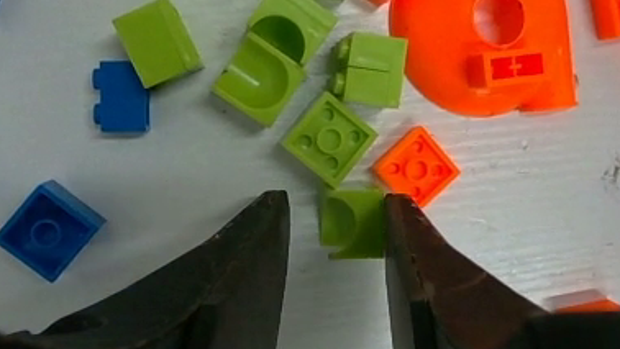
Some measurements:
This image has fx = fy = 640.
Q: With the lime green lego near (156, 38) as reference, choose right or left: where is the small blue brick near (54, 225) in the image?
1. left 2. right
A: 1.
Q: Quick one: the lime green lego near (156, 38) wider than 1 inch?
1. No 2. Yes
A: 1.
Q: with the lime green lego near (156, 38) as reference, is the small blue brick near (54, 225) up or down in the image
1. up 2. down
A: 2.
